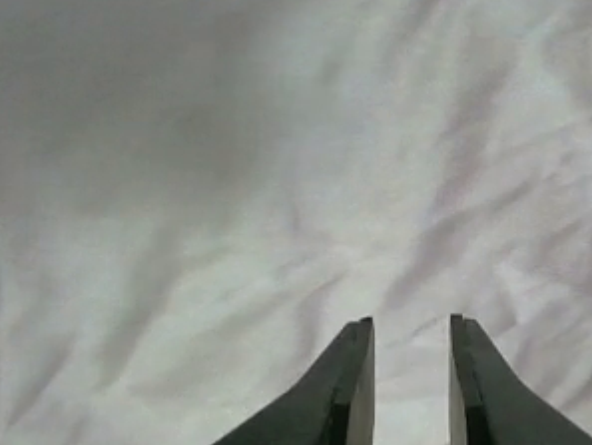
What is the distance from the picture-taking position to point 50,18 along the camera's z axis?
0.423 feet

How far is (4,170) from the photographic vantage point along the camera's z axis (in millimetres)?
145

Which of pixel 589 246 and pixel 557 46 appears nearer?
pixel 557 46

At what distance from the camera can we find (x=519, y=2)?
0.154m

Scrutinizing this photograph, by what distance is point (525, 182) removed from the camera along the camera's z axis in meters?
0.191

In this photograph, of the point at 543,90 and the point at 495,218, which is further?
the point at 495,218

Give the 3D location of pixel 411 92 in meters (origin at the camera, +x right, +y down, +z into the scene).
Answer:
(0.024, -0.027, 0.161)

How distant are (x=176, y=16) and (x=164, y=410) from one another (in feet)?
0.358

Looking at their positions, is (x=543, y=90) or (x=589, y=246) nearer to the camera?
(x=543, y=90)

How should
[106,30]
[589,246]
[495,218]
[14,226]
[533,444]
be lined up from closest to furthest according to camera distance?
[533,444], [106,30], [14,226], [495,218], [589,246]

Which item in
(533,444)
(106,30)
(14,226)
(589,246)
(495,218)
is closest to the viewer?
(533,444)

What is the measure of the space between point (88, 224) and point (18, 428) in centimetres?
6.3

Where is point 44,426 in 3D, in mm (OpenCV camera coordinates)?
(-59, 48, 194)

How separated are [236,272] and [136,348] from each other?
0.030 m

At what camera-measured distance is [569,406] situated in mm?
287

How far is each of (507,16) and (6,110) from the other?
0.310 feet

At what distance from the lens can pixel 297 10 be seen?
0.140 m

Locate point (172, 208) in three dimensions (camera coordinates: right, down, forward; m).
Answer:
(-0.024, -0.003, 0.162)

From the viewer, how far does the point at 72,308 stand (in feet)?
0.564

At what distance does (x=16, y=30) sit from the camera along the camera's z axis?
129mm

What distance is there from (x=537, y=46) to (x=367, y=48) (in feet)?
0.131

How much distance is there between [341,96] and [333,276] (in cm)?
5.2

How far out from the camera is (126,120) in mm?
145
